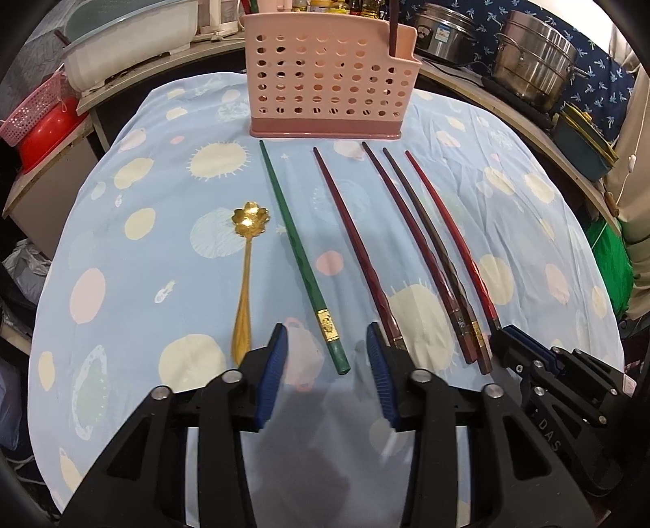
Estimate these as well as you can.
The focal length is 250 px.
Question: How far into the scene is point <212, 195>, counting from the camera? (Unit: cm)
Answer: 19.5 centimeters

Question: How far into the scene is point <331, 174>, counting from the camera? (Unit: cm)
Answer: 22.0 centimeters

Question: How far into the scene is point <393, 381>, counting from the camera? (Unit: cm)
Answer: 7.7 centimeters

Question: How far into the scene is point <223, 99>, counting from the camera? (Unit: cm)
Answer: 29.6 centimeters

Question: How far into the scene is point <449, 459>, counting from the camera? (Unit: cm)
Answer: 4.1 centimeters

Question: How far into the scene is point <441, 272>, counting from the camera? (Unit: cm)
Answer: 17.4 centimeters

